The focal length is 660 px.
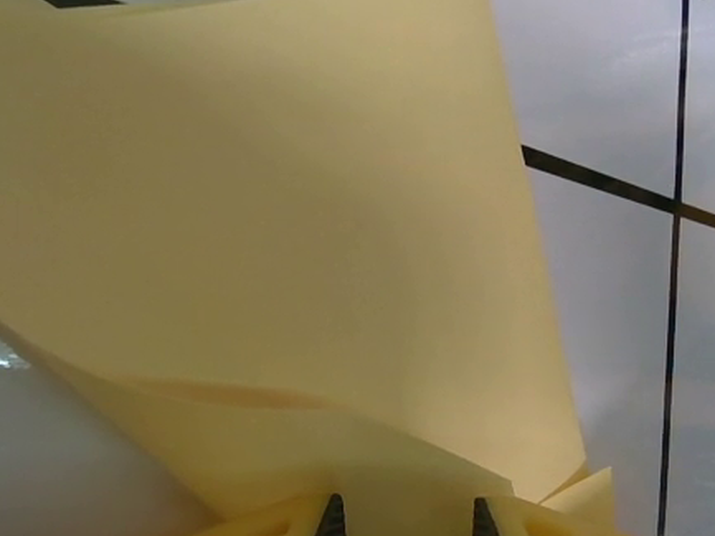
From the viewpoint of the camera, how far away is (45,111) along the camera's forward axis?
0.077 metres

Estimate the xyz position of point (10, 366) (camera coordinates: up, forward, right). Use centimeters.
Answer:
(-1.1, 7.5, -3.9)

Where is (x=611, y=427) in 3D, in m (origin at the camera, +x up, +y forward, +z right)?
(-0.037, 0.147, 0.059)

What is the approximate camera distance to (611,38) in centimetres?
15.0

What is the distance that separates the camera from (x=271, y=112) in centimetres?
9.4

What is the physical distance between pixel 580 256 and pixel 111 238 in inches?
3.90

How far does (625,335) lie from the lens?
151 millimetres

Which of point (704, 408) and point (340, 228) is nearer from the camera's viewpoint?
point (340, 228)

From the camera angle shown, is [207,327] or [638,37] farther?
[638,37]

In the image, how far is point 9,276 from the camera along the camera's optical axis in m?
0.074

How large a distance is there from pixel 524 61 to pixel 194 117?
7.3cm

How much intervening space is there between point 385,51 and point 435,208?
2.7cm

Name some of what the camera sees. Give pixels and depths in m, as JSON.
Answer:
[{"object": "paper", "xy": [288, 218], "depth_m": 0.095}]

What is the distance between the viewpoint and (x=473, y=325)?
0.118 m

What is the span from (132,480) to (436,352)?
0.173ft

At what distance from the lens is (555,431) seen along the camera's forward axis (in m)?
0.132

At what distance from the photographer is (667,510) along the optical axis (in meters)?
0.163

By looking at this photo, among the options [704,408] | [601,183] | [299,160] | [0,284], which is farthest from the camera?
[704,408]
